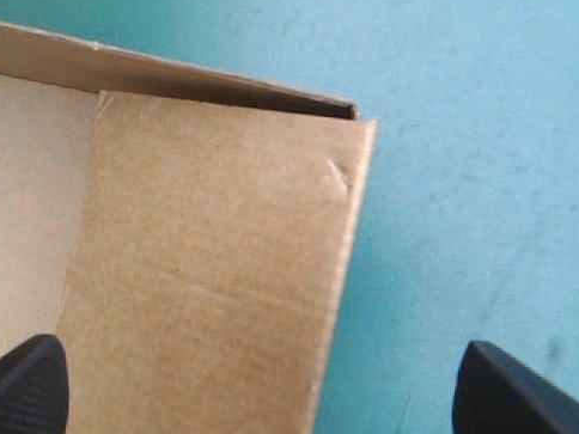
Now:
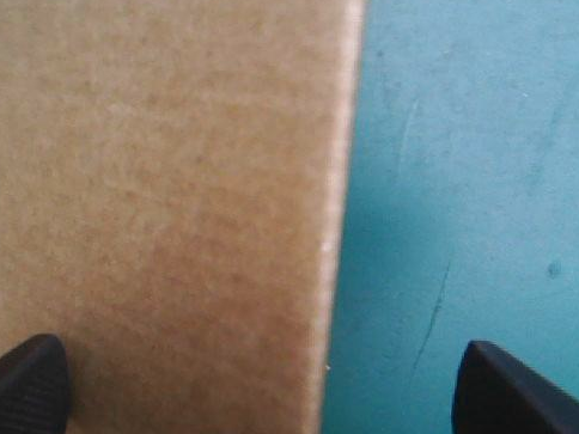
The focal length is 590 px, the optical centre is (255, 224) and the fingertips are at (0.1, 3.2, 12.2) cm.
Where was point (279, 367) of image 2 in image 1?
out of view
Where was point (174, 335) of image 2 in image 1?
[213, 429]
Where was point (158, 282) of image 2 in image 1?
[207, 395]
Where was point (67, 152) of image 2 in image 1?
[155, 306]
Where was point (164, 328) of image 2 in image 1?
[207, 424]
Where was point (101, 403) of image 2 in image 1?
out of view
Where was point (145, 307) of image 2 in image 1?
[195, 409]
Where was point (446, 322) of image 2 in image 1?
out of view
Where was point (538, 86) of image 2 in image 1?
[481, 276]
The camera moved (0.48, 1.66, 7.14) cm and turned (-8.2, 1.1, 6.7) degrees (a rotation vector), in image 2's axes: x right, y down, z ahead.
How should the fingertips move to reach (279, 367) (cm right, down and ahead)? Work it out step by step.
In image 1: out of view, so can't triangulate
Depth by eye ~ 8.8 cm
Right of the camera = (x - centre x) * depth / focal length = (279 - 255) * 8.8 / 590 = 0.4 cm
Down from the camera = (y - centre y) * depth / focal length = (367 - 224) * 8.8 / 590 = 2.1 cm
Offset = (right, down, depth) - fingertips = (0.4, 2.1, 8.8) - (0.1, 3.2, 12.2) = (0.3, -1.1, -3.4) cm
Is that point where the fingertips would close? no
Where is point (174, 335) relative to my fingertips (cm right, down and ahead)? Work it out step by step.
In image 1: (213, 429)
Lens distortion: small
With the camera's turn undone = (213, 429) rotated by (8.2, -1.1, -6.7) degrees = (222, 343)
Disparity in x = 222 - 174 = 48 px
Pixels from centre = 222 - 255 = -33 px
Depth = (focal length * move right - pixels from centre * move ahead) / disparity = (590 * 0.48 - (-33) * 7.14) / 48 = (283.2 - (-235.62)) / 48 = 518.82 / 48 = 10.8 cm
Right of the camera = (x - centre x) * depth / focal length = (174 - 255) * 10.8 / 590 = -1.5 cm
Down from the camera = (y - centre y) * depth / focal length = (335 - 224) * 10.8 / 590 = 2.0 cm
Offset = (right, down, depth) - fingertips = (-1.5, 2.0, 10.8) - (0.1, 3.2, 12.2) = (-1.6, -1.2, -1.4) cm
Is that point where the fingertips would close? maybe
